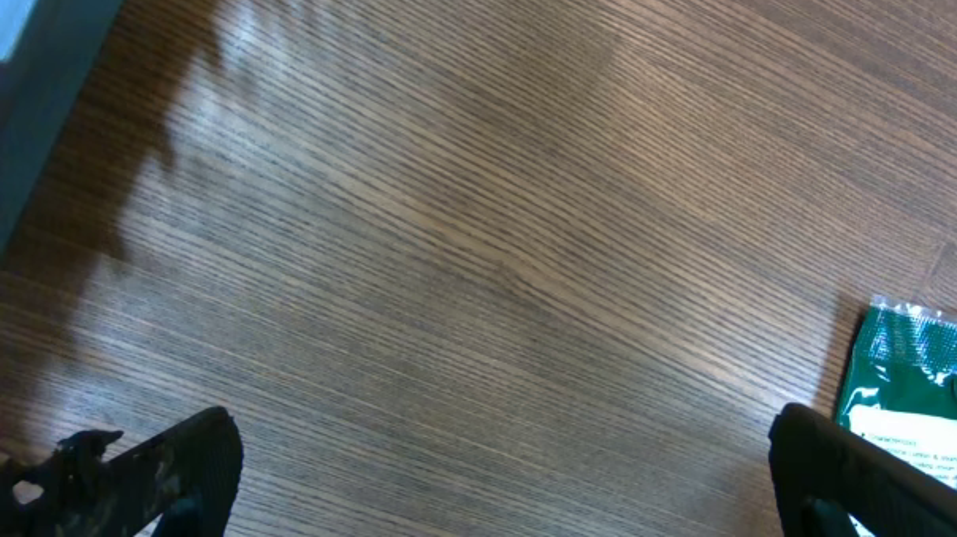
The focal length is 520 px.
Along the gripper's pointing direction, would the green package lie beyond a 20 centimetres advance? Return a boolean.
False

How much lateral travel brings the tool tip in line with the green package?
17.9 centimetres right.

